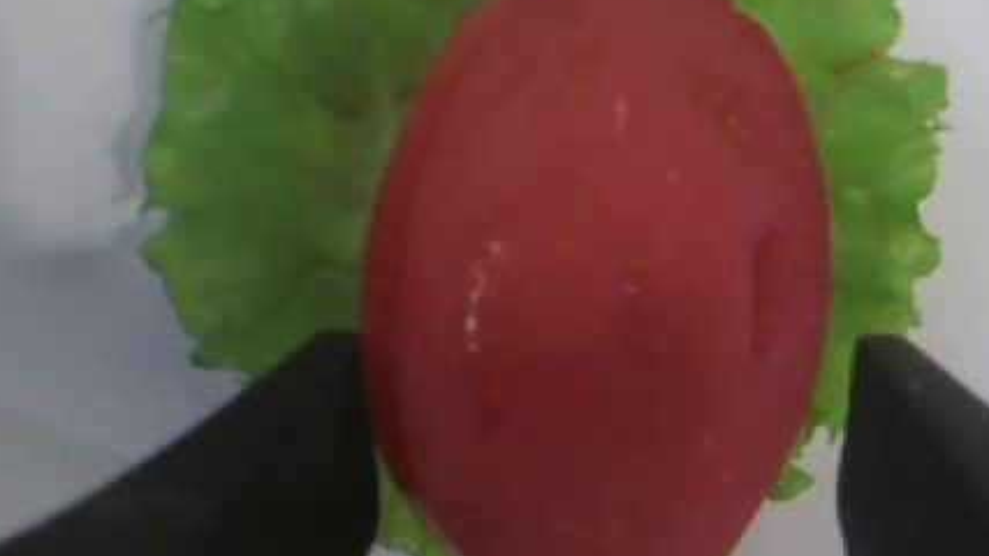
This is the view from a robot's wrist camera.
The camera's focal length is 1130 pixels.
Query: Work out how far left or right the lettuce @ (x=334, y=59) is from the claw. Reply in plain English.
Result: For the lettuce @ (x=334, y=59): 4 cm to the left.
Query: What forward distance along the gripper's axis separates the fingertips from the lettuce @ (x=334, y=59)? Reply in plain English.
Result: Roughly 6 cm.
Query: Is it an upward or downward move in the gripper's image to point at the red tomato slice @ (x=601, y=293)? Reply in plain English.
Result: The gripper should go up.
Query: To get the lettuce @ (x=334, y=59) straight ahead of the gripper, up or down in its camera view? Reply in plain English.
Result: Up, in the camera frame.
